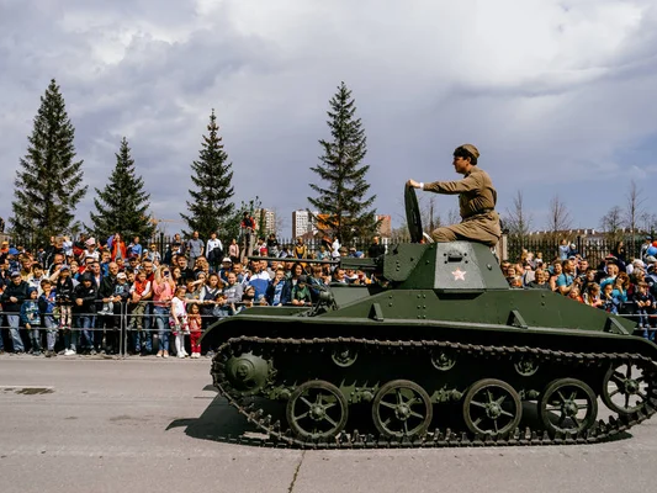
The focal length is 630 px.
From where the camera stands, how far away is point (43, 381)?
1109 cm

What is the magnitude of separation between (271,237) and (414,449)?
1652 centimetres

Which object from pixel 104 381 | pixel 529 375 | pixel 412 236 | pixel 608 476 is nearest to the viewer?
pixel 608 476

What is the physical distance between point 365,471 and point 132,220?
4174 centimetres

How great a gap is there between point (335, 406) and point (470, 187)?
3216mm

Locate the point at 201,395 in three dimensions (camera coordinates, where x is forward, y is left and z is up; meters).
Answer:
(9.92, 1.99, -2.33)

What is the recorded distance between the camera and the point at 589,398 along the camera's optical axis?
7.36 m

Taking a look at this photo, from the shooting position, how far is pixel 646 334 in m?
14.5

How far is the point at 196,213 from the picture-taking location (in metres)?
46.4

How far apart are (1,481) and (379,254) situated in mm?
4942

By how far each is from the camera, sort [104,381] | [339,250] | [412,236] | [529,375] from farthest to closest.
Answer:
[339,250], [104,381], [412,236], [529,375]

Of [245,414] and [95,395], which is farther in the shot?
[95,395]

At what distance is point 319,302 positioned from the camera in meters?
7.48

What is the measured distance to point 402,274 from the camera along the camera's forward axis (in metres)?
7.82

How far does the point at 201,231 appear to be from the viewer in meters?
45.3

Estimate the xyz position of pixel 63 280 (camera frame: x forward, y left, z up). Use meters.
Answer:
(14.40, 6.04, -0.77)

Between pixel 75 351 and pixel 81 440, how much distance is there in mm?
7819

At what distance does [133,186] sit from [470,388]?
42.7 metres

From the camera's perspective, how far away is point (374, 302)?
724cm

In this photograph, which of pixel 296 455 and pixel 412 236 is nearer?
pixel 296 455

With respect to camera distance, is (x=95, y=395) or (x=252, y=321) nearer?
(x=252, y=321)

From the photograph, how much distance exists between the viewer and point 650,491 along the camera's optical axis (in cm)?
565

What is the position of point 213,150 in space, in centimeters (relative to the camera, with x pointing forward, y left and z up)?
(4623, 838, 698)
